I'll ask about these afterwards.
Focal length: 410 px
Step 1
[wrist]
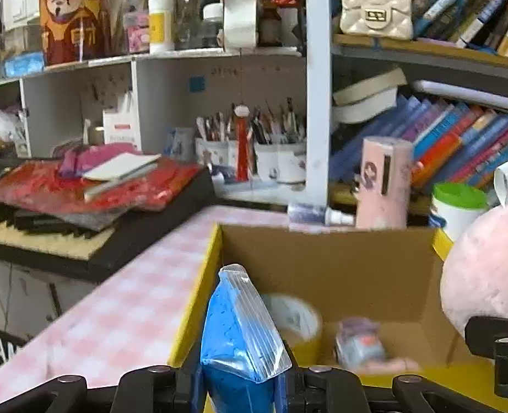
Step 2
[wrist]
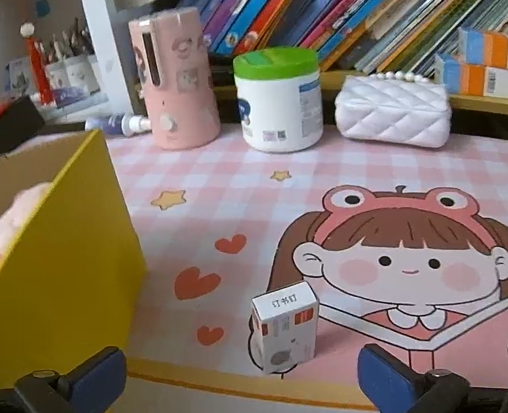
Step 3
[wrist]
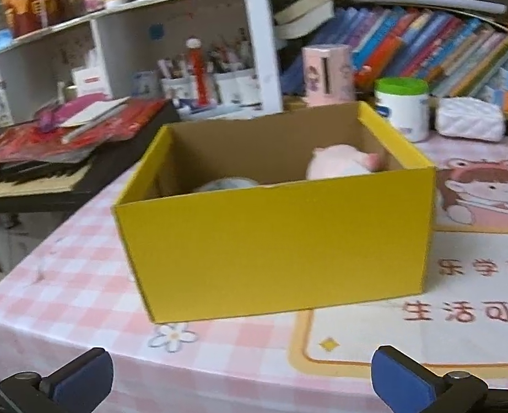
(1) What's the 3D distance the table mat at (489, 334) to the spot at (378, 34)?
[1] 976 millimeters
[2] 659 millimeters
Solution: 2
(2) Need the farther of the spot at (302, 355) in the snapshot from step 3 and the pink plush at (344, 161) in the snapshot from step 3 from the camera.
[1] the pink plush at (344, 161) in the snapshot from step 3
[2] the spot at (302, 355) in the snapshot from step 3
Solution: 1
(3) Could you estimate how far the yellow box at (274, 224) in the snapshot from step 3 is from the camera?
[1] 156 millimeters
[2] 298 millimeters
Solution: 2
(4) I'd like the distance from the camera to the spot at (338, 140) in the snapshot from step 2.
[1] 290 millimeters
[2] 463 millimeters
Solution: 2
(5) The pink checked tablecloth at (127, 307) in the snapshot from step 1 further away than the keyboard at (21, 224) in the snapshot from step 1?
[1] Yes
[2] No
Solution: 2
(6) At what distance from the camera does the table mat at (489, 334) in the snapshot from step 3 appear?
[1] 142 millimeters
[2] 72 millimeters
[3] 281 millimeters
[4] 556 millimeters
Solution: 3
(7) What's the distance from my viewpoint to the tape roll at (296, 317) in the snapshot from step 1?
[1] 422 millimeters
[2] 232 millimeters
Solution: 1
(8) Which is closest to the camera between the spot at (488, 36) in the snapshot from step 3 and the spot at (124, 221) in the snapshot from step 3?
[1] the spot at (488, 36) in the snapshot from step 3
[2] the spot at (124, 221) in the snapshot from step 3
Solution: 2
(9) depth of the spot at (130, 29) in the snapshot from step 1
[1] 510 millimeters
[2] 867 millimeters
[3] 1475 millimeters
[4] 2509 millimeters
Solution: 2
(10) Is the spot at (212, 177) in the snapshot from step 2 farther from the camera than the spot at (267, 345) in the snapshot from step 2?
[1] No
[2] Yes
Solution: 2
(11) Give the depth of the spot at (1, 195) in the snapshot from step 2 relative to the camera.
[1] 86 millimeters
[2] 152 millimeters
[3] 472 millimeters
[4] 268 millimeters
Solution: 4
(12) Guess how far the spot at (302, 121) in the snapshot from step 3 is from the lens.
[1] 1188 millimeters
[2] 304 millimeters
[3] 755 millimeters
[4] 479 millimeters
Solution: 4
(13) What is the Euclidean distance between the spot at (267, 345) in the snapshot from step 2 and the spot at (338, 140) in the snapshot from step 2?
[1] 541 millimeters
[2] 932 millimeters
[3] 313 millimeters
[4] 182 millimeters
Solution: 3
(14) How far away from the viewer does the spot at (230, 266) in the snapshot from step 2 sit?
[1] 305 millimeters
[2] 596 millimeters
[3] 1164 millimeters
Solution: 1
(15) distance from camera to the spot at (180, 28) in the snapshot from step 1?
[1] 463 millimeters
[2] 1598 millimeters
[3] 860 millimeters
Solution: 3
